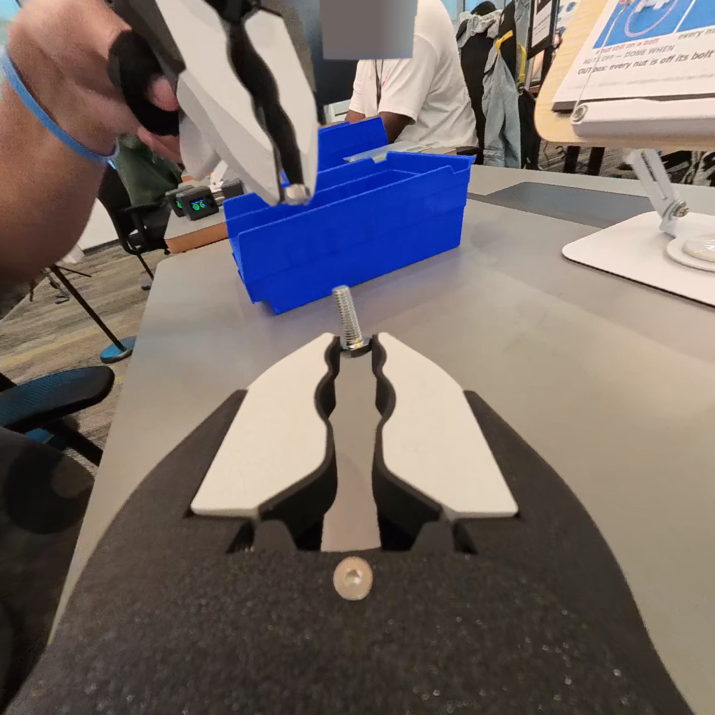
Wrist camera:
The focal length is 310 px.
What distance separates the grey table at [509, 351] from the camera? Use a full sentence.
From the viewpoint of this photo, the grey table at [509, 351] is 0.26 m away.

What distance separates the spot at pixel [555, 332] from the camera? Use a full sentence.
From the viewpoint of this photo, the spot at pixel [555, 332] is 0.26 m away.

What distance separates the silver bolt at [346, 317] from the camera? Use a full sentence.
From the viewpoint of this photo, the silver bolt at [346, 317] is 0.13 m away.

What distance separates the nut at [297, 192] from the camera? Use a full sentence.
From the viewpoint of this photo, the nut at [297, 192] is 0.15 m away.

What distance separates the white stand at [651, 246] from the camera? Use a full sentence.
From the viewpoint of this photo, the white stand at [651, 246] is 0.33 m away.

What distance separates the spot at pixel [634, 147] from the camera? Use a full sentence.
From the viewpoint of this photo, the spot at pixel [634, 147] is 0.25 m away.

